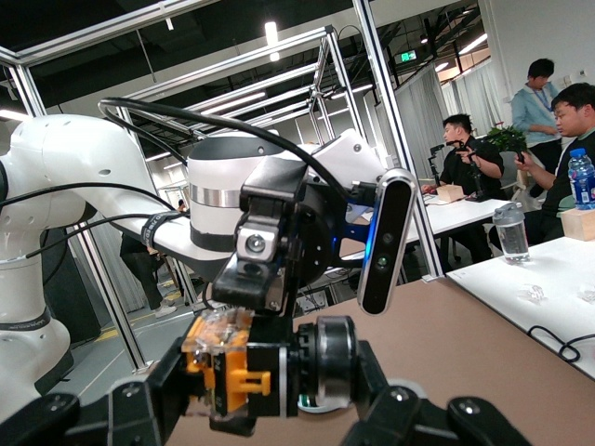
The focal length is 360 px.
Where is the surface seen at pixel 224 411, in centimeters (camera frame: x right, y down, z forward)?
(-2.6, 6.6, 12.5)

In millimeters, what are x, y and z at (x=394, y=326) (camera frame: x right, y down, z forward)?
(282, 304, 1068)

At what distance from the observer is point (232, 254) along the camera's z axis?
0.511 ft

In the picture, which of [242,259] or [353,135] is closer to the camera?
[242,259]

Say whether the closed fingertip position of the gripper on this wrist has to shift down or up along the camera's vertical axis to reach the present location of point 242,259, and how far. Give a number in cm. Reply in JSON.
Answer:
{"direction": "up", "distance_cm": 4.5}

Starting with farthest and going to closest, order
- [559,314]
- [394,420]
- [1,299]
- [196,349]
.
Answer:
[559,314] → [1,299] → [196,349] → [394,420]

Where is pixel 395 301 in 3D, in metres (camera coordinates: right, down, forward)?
(0.328, 0.264, 1.230)

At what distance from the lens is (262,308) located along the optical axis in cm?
13.8

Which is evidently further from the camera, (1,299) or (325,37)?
(325,37)

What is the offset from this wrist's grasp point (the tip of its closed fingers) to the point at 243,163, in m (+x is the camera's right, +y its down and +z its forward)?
(-0.030, -0.104, 0.096)

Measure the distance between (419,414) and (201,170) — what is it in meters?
0.218

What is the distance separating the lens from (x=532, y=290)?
1014 mm

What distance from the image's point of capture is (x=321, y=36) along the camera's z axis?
6.046 ft

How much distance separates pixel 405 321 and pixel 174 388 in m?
1.036

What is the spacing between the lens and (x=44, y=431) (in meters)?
0.094

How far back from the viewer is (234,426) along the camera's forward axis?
0.546 feet

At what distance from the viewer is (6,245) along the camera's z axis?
54.1cm

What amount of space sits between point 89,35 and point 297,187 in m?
1.388

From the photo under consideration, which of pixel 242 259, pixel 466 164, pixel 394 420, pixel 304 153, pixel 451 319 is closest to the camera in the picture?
pixel 394 420

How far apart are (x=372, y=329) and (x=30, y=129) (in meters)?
0.955

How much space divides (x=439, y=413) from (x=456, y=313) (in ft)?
3.355

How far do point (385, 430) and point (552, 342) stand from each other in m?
0.892

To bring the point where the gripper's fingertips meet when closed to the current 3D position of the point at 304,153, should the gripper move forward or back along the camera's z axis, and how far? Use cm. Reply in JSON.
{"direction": "forward", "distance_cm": 3.4}

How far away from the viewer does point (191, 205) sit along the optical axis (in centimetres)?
29.1

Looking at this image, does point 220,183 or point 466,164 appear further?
point 466,164

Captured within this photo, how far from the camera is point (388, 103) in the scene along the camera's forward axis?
1.197 meters

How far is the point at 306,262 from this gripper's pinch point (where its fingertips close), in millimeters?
67
